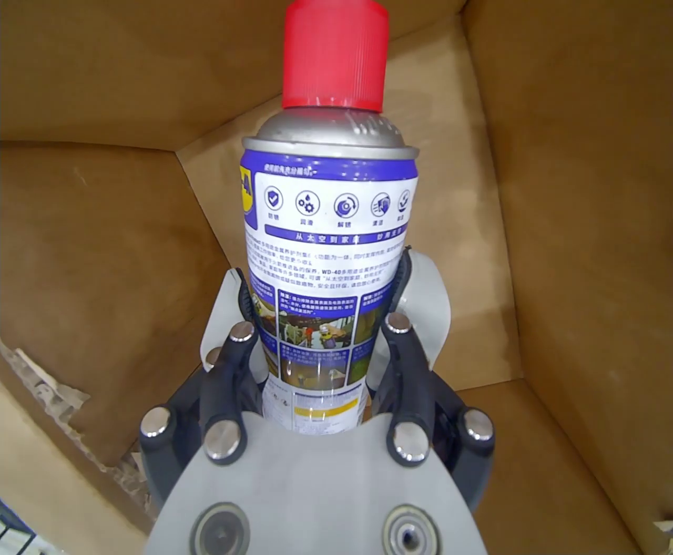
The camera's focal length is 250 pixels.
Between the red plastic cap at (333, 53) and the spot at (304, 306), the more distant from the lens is the spot at (304, 306).
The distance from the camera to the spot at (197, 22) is eight centimetres.
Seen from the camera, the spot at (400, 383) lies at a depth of seven centimetres.
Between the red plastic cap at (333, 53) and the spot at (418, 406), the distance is ten centimetres.
